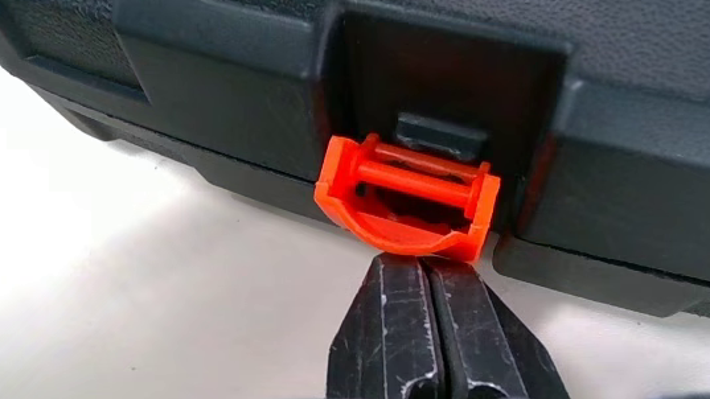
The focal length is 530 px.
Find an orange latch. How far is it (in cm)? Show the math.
Location: (413, 196)
Edge pixels: (319, 177), (490, 221)
Size in pixels = sqrt((490 - 319)**2 + (221 - 177)**2) = 177 px
Actual size ~ 2.7 cm
Distance = focal length * actual size / size in pixels = 530 * 2.7 / 177 = 8.1 cm
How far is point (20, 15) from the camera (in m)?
0.098
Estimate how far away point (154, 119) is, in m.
0.105
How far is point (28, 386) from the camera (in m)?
0.118
